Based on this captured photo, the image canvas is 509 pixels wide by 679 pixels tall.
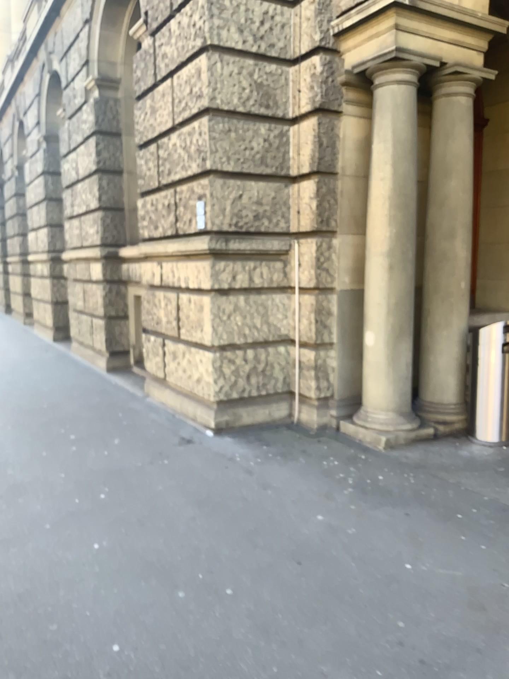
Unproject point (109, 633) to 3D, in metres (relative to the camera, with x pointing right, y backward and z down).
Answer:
(-0.60, -2.37, 1.25)

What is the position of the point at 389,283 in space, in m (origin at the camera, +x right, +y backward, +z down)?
(1.12, -4.68, -0.40)

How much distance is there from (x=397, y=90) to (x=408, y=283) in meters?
1.55

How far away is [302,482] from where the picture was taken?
3.97 meters

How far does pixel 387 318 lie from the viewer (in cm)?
472

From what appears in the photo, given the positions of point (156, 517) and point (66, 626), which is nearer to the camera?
point (66, 626)

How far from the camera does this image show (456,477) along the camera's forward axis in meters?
4.02

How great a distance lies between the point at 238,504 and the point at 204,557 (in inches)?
26.8

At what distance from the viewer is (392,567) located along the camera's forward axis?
2881 mm

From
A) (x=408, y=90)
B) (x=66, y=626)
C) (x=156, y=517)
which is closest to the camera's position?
(x=66, y=626)

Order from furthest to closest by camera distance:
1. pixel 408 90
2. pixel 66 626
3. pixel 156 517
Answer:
1. pixel 408 90
2. pixel 156 517
3. pixel 66 626

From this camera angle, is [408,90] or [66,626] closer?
[66,626]

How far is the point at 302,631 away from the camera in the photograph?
240 centimetres

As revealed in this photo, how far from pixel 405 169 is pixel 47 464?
3631mm

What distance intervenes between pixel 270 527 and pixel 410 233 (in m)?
2.73

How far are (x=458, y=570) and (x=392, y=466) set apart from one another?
140 cm

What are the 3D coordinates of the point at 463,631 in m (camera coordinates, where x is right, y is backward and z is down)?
(0.88, -2.40, 1.26)

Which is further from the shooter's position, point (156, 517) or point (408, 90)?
point (408, 90)

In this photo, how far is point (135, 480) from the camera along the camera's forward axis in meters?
4.00

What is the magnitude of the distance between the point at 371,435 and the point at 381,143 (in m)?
2.37

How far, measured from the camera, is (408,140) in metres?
4.67

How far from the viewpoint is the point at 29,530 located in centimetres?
327

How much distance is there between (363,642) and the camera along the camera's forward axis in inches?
92.0
